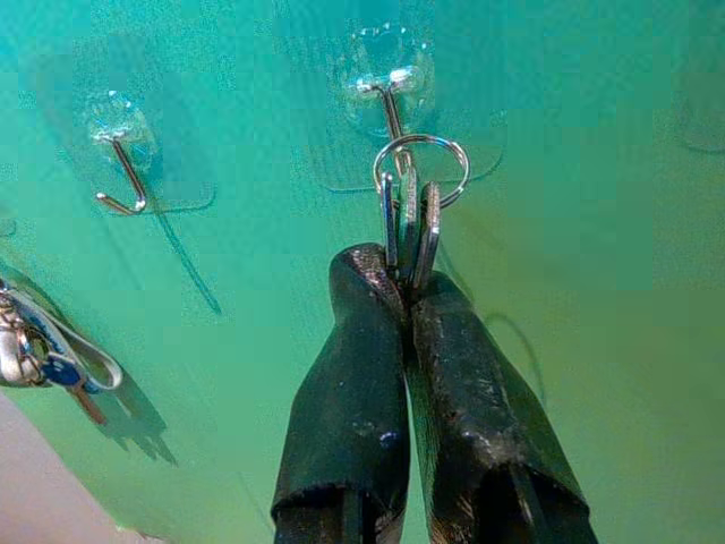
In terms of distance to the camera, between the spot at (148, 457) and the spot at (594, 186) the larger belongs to the spot at (148, 457).
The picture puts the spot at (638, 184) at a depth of 11.5 cm.
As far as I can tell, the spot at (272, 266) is 16.6 cm from the camera.
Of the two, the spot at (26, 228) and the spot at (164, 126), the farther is the spot at (26, 228).
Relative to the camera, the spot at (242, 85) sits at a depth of 13.1 cm.
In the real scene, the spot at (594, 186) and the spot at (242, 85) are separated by 10.2 cm, point to point.
